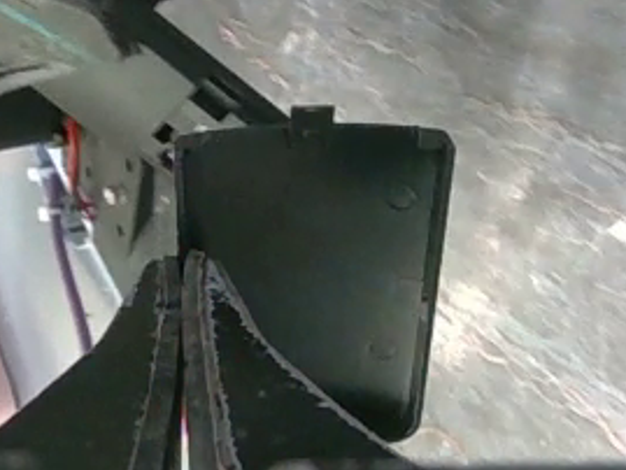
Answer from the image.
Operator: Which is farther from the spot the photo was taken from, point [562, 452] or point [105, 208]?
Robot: point [105, 208]
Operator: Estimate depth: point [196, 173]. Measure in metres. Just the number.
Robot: 0.14
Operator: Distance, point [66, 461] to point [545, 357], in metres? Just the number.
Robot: 0.18
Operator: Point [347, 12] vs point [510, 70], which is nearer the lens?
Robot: point [510, 70]
